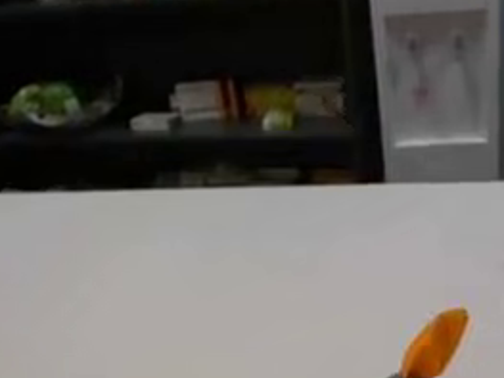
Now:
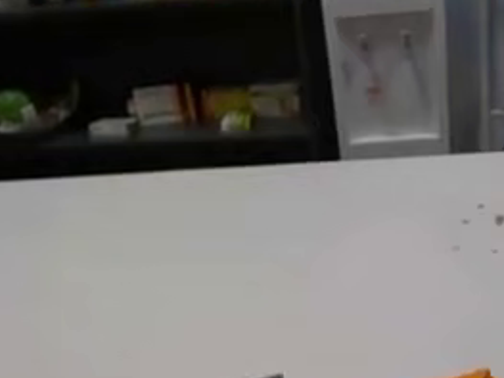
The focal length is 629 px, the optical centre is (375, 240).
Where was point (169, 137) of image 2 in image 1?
[210, 134]
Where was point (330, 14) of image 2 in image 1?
[378, 12]
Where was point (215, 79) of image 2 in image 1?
[259, 75]
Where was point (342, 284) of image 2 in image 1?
[382, 340]
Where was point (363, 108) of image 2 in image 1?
[409, 110]
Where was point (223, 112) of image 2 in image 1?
[265, 109]
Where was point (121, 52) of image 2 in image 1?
[165, 46]
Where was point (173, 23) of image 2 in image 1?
[218, 18]
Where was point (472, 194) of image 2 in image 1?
out of view
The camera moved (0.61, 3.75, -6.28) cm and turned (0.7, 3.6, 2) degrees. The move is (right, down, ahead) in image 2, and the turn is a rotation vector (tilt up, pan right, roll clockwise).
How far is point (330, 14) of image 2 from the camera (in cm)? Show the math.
In image 1: (378, 12)
Lens distortion: small
Corrected for the turn = (378, 12) rotated by (-0.7, -3.6, -2) degrees = (331, 21)
Disparity in y = 21 - 14 = 7 px, too small to triangulate
Depth by eye ≈ 153.8 cm
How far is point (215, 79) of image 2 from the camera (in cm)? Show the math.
In image 1: (259, 75)
Lens distortion: small
Corrected for the turn = (259, 75) rotated by (-0.7, -3.6, -2) degrees = (212, 86)
Disparity in y = 86 - 79 = 7 px, too small to triangulate
Depth by eye ≈ 201.9 cm
